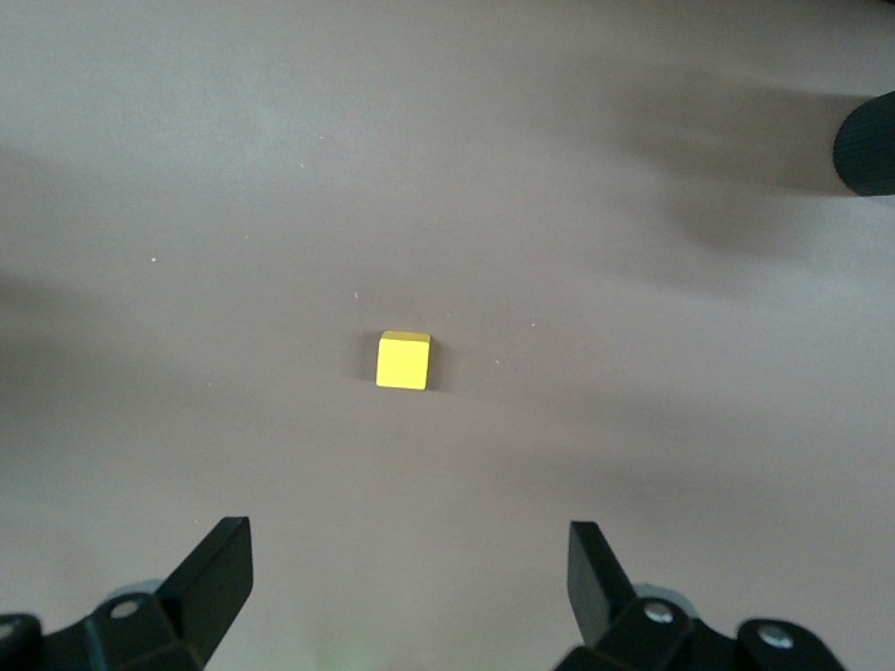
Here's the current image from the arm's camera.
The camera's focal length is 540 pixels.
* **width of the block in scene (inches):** 2.0
